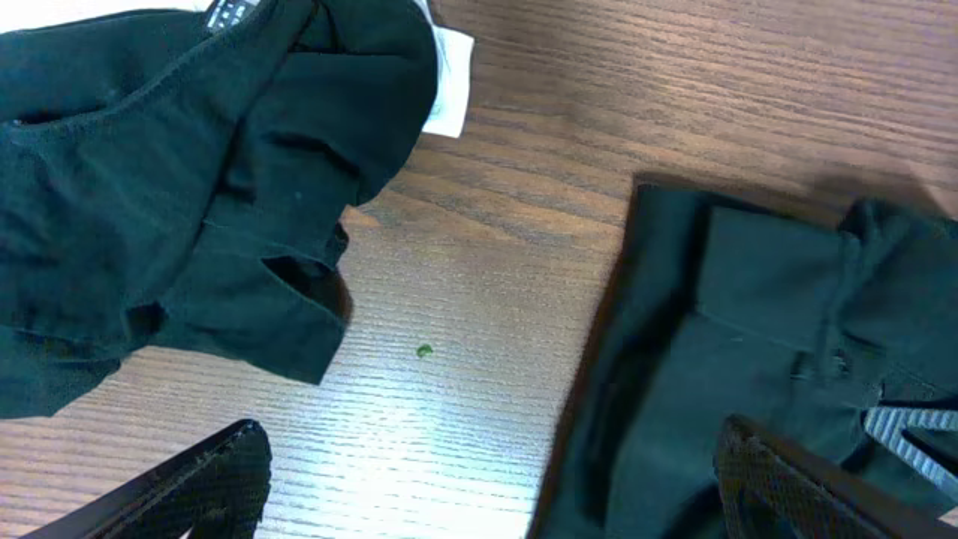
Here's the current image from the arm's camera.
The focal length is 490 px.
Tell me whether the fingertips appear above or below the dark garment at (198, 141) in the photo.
below
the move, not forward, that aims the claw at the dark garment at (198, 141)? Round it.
12 cm to the left / 3 cm up
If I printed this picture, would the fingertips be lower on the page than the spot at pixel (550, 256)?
yes
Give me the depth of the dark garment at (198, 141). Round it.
20 cm
